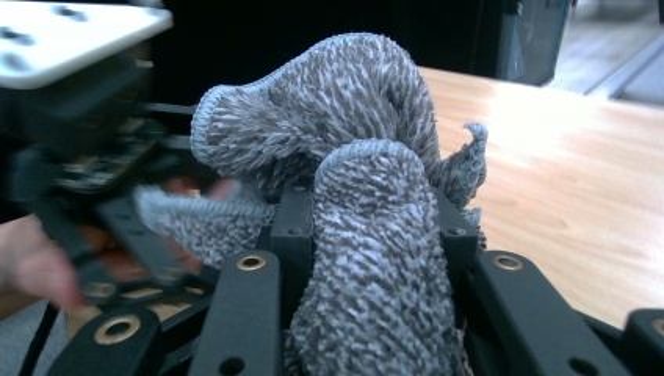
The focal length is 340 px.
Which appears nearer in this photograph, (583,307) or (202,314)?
(202,314)

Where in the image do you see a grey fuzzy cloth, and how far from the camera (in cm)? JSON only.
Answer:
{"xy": [353, 157], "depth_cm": 8.5}

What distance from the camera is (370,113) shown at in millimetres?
92

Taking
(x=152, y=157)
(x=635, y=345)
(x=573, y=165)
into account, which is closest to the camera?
(x=635, y=345)

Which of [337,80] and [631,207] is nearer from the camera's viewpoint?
[337,80]

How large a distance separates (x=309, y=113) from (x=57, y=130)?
0.096 meters

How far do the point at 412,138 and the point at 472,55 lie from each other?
4.499 feet

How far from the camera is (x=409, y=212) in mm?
78

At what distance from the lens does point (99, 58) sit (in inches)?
4.87

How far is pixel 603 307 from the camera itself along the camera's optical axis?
21.5 cm

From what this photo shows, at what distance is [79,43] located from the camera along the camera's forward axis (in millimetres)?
119

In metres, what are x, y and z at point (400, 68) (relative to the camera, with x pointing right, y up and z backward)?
(0.019, 0.033, -0.093)

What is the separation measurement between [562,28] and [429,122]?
1.931m

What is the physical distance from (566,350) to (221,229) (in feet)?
0.290

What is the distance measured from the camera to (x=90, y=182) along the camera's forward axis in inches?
5.31

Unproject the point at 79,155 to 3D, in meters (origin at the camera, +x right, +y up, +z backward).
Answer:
(-0.100, 0.013, -0.134)

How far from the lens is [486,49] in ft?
4.196

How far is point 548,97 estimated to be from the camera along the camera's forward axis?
442 millimetres
